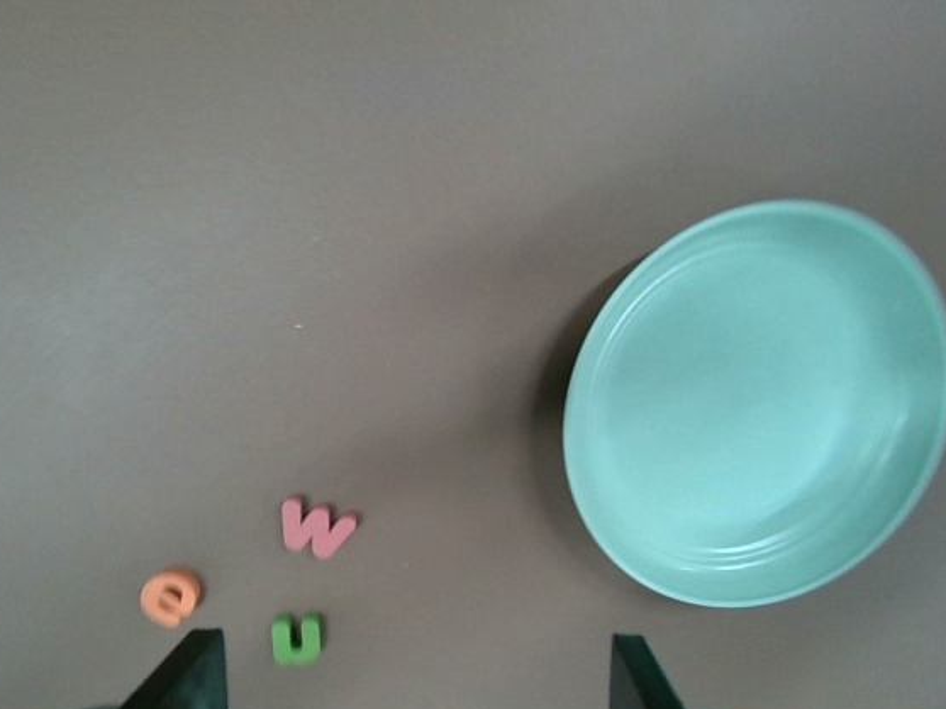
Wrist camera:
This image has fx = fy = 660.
Query: can u tell if the green plate seen at (x=760, y=402) is left or right of gripper
Result: right
Query: find the forward offset of the green plate seen at (x=760, y=402) from the fingertips along the gripper's axis
Result: around 6.8 inches
Query: Vertically, in the gripper's view, how far is the green plate seen at (x=760, y=402) from the jaws' center line?
Result: 1.7 inches up
